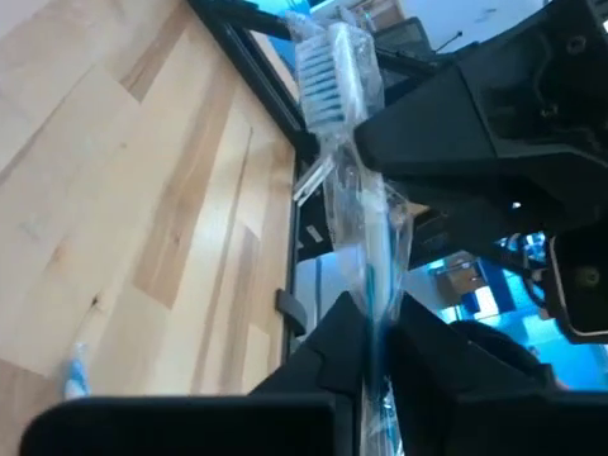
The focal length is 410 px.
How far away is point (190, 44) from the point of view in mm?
467

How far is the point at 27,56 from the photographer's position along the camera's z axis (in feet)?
0.906

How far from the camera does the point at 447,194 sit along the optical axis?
0.131 meters

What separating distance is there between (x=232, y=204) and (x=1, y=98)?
212 millimetres

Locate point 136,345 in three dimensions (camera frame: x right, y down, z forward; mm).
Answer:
(-106, 75, 270)

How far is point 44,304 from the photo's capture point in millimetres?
230

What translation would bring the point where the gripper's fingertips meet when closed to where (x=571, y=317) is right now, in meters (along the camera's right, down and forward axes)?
(0.083, 0.014, 0.039)

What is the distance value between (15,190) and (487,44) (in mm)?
247

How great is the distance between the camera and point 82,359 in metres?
0.237

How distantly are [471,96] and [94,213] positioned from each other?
250mm

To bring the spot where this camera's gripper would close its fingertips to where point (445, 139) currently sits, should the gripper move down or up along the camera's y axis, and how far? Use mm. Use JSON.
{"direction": "up", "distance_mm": 43}

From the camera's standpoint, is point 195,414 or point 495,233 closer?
point 195,414

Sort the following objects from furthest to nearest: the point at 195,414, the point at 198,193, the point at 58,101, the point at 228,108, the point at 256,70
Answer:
the point at 256,70
the point at 228,108
the point at 198,193
the point at 58,101
the point at 195,414

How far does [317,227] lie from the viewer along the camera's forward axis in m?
0.745

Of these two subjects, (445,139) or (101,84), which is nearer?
(445,139)

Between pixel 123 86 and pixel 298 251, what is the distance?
0.271 meters

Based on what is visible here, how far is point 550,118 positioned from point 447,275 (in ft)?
18.127

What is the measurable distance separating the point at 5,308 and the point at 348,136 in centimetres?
20.3

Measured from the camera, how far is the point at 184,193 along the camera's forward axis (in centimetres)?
36.8

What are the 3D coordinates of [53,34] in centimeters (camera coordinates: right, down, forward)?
(-17.4, -13.5, 30.1)

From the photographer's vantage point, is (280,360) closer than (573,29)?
No

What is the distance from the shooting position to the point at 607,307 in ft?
0.453

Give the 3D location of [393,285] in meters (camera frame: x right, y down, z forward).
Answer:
(0.020, 0.013, 0.092)

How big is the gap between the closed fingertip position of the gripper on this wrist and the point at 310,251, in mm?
683

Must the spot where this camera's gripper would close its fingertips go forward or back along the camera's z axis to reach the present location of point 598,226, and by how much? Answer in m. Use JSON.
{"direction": "forward", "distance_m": 0.032}

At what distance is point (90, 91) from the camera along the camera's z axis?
1.027 feet

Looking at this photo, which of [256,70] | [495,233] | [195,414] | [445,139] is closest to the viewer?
[195,414]
